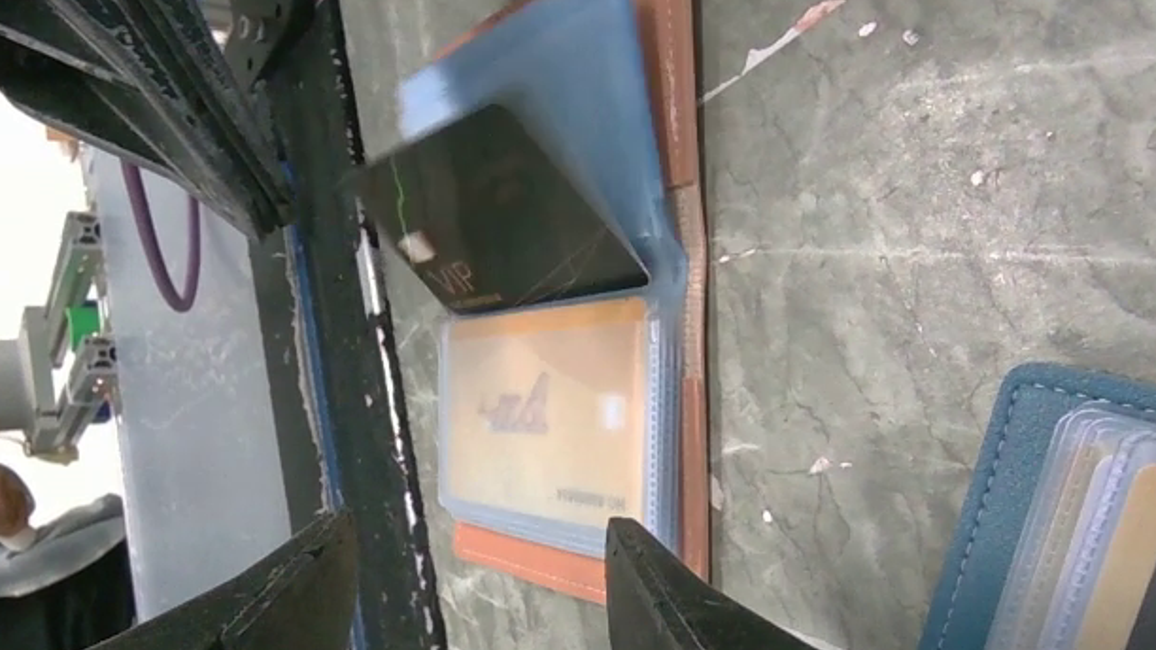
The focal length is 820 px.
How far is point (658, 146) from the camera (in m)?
0.186
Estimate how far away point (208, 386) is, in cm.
49.4
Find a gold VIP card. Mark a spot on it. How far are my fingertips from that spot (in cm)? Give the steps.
Where the fingertips would meet: pixel (476, 536), depth ≈ 14.9 cm
Gold VIP card: pixel (544, 369), depth ≈ 21.4 cm
Forward = object depth − fingertip depth = 21.4 − 14.9 = 6.5 cm
Right of the fingertips ≈ 1.5 cm
Down from the fingertips ≈ -3.5 cm
Straight-line distance = √(forward² + right² + down²) = √(6.5² + 1.5² + (-3.5)²) = 7.5 cm
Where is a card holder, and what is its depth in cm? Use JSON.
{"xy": [1045, 390], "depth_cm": 12.6}
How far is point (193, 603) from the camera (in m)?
0.101
